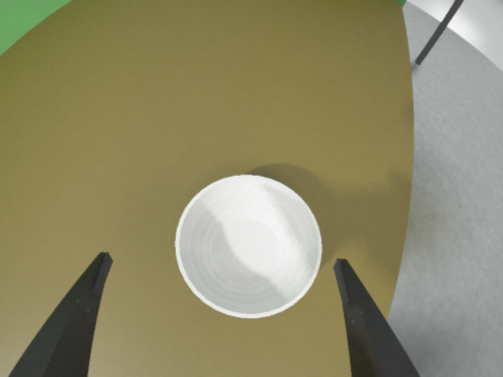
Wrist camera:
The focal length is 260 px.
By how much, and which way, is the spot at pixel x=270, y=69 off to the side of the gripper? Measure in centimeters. Right 4.7 centimetres.
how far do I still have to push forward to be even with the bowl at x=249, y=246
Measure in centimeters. 8.5 centimetres.
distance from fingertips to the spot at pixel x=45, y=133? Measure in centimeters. 31.1 centimetres.
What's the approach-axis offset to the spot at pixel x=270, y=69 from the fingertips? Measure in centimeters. 31.3 centimetres.
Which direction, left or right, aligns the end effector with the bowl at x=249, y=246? Right.
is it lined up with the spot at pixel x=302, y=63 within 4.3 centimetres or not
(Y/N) N.
